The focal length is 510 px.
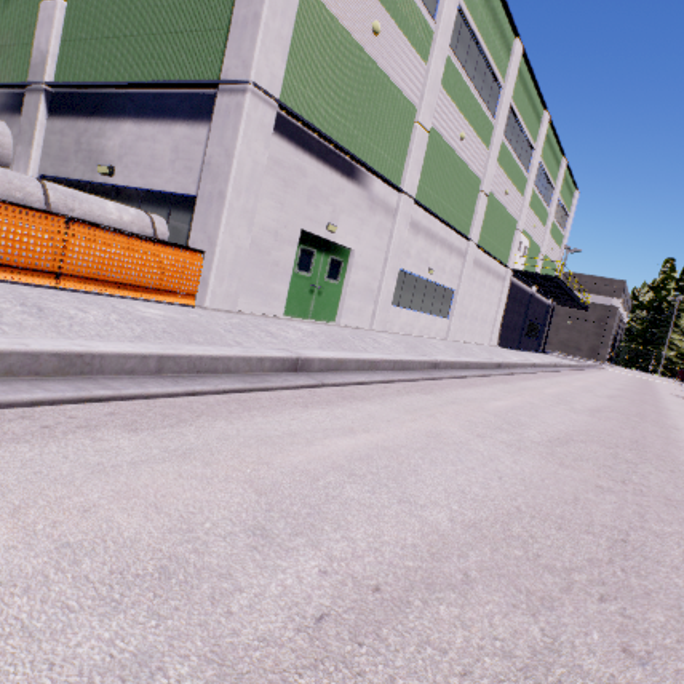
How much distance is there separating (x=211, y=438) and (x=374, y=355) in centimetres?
483

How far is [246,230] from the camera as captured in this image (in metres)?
12.3

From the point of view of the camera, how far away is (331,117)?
14.3m

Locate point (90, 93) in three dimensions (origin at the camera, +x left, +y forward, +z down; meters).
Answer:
(6.90, 14.82, -6.90)

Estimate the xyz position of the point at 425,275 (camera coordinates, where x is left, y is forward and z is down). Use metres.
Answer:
(-3.70, 21.89, -2.87)

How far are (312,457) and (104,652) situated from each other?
199 cm

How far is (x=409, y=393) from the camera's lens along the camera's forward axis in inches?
267

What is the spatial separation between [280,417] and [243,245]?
8857 millimetres

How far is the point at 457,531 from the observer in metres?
2.62

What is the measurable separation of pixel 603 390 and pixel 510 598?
15406 mm

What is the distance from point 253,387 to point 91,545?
303 centimetres

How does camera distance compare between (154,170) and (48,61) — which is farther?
(48,61)

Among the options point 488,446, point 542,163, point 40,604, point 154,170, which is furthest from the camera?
point 542,163

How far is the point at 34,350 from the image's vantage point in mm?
3602

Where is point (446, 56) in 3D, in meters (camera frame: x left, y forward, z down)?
(-3.91, 18.55, -10.48)

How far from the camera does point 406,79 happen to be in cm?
1704

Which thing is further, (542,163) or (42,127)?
(542,163)

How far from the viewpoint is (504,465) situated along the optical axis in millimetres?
4104

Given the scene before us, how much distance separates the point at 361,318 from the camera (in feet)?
59.6

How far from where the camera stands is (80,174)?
14.9m

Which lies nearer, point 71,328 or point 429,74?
point 71,328

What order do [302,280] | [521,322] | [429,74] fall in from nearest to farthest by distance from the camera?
1. [302,280]
2. [429,74]
3. [521,322]

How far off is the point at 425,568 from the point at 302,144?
13.0m
